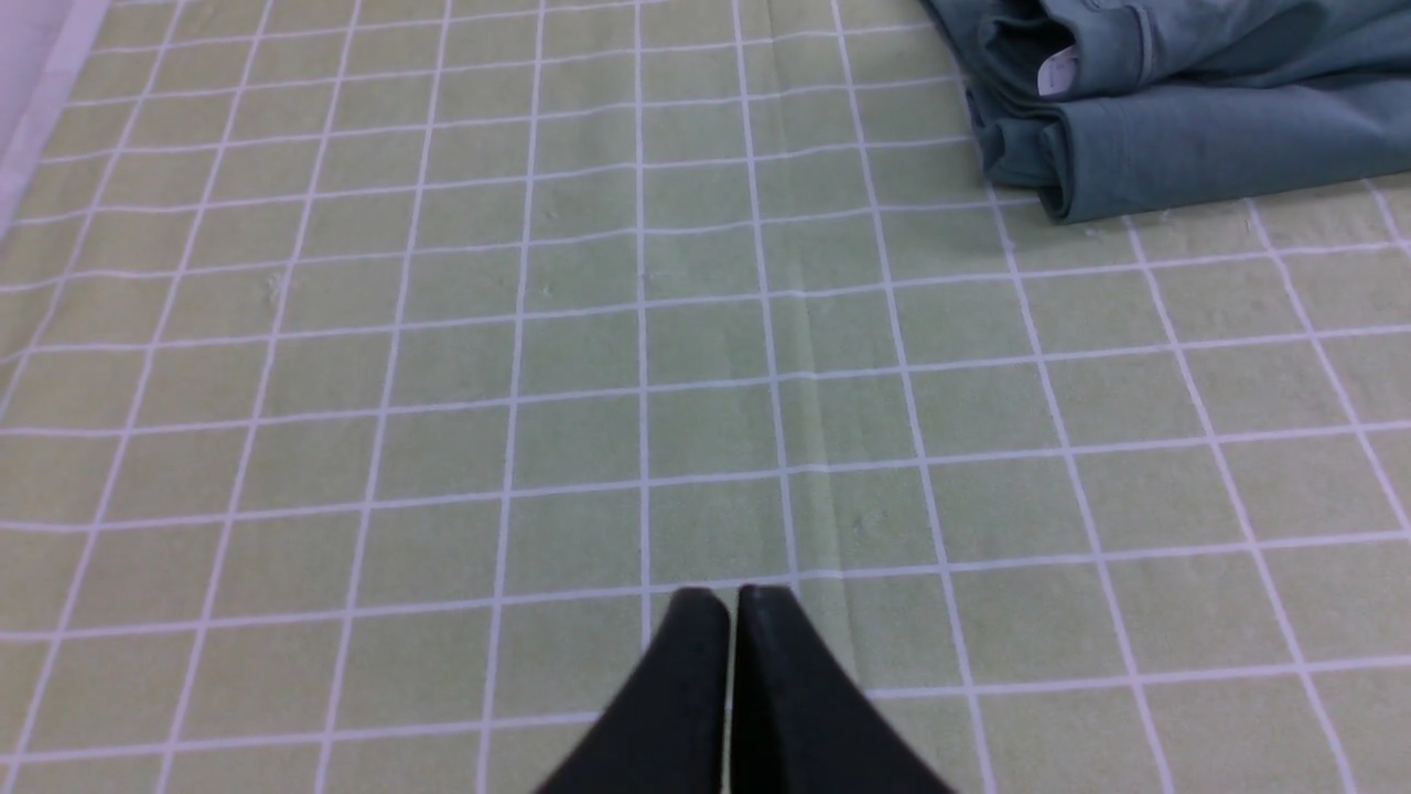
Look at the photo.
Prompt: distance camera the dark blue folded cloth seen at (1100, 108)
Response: 371 mm.

